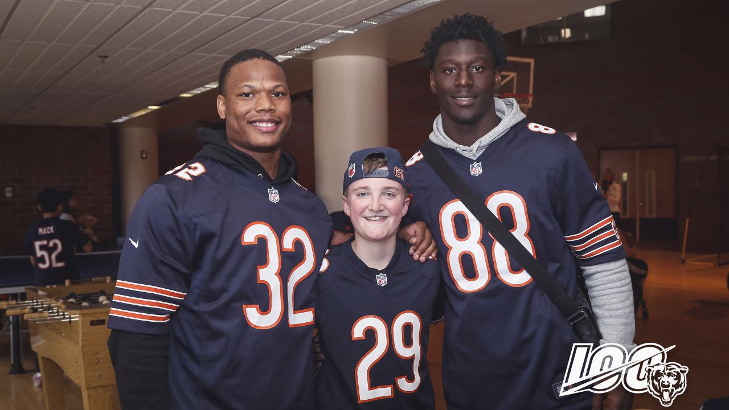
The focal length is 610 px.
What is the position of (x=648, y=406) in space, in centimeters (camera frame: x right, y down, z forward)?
(191, 135, 411)

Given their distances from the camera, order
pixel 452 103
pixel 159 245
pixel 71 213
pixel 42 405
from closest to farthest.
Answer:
pixel 159 245 → pixel 452 103 → pixel 42 405 → pixel 71 213

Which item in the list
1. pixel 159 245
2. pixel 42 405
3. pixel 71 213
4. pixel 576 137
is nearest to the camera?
pixel 159 245

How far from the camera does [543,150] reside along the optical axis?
1781 millimetres

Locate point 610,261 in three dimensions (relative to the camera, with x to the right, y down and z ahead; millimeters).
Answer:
(694, 158, 1727)

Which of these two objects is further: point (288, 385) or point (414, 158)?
point (414, 158)

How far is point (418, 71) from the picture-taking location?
47.7 ft

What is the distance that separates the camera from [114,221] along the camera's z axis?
13016 millimetres

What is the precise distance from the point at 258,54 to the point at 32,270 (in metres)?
6.29

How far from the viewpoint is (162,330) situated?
5.14ft

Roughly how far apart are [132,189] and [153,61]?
6896mm

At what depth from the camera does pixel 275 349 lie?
1669mm

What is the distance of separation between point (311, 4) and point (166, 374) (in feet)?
11.2

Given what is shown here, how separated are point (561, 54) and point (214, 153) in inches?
553

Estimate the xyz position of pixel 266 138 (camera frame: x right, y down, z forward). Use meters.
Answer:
(-0.28, -0.19, 1.74)

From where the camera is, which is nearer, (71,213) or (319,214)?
(319,214)

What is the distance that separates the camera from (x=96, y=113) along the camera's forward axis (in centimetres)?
1002

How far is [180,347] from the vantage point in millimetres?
1655

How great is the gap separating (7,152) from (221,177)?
11.9 meters

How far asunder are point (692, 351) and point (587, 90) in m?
9.88

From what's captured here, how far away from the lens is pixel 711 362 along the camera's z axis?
5.07m

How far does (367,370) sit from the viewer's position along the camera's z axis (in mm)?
1892

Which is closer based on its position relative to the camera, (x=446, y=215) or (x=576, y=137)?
(x=446, y=215)
